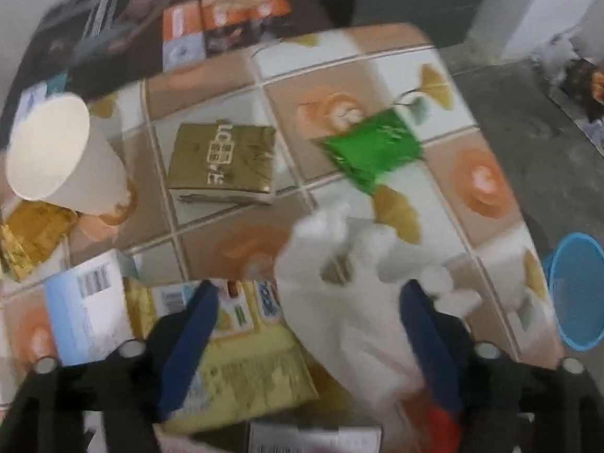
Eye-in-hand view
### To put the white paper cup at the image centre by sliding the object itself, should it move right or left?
right

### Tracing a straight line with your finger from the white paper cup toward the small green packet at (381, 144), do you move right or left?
right

